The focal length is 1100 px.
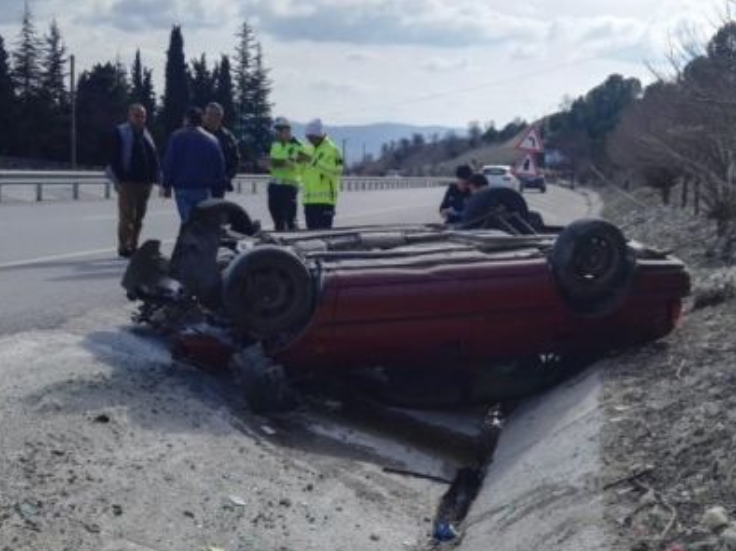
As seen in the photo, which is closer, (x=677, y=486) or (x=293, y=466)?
(x=677, y=486)

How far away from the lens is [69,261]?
1206 centimetres

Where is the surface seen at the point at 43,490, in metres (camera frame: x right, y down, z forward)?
(-1.32, 0.88, 4.59)

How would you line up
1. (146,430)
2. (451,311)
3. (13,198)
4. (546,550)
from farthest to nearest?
(13,198) → (451,311) → (146,430) → (546,550)

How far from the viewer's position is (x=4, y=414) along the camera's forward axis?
17.5 ft

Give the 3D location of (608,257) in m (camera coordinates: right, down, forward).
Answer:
(1.57, -0.12, 7.11)

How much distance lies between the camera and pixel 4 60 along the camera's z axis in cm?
7092

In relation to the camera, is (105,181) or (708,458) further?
(105,181)

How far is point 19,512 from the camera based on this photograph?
4.31m

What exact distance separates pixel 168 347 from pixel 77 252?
5.94m

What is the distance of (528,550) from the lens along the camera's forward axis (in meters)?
4.54

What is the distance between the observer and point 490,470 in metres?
6.35

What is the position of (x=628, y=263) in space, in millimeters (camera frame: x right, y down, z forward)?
(1721, -79, 7156)

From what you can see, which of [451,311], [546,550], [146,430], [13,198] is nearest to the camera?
[546,550]

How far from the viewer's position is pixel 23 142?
6793 centimetres

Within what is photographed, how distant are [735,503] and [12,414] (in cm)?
334

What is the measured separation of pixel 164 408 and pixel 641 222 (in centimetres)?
2185

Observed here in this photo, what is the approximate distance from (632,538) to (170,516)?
1.94 meters

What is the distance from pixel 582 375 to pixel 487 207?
3285 millimetres

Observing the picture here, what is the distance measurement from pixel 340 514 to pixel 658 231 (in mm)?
18331

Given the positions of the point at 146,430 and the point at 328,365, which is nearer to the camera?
the point at 146,430

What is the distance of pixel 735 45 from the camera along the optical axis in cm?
1035

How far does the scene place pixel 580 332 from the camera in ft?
23.5
